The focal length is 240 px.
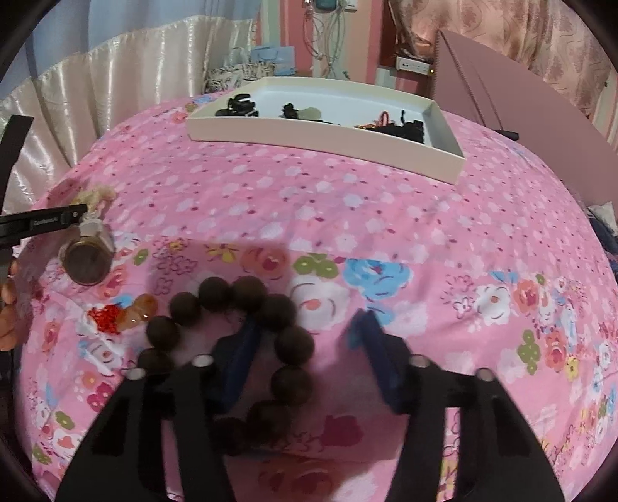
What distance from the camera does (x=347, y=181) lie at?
0.652ft

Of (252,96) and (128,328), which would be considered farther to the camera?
(252,96)

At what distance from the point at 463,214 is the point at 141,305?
0.257 m

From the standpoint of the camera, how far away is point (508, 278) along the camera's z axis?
13.4 cm

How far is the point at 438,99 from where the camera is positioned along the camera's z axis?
70.7 centimetres

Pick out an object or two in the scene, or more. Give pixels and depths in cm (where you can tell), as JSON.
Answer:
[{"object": "shallow white box", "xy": [309, 135], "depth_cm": 22.0}, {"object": "round brown metal case", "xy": [87, 263]}, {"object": "red-and-amber charm", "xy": [124, 313], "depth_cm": 11.6}]

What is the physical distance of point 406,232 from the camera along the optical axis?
0.529 feet

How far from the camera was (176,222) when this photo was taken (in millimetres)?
167

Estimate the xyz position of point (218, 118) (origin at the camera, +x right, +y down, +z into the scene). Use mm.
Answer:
(-104, -154, 227)

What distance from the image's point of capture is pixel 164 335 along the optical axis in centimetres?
10.0

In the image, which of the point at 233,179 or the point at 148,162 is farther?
the point at 148,162

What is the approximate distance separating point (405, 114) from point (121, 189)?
0.427m

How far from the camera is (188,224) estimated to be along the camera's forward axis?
0.543 ft

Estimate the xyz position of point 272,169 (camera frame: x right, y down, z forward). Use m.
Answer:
(-0.035, -0.077, 0.210)

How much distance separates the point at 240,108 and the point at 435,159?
0.231 metres

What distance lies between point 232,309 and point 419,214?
152 millimetres

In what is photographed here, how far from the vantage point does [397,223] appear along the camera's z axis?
0.167m
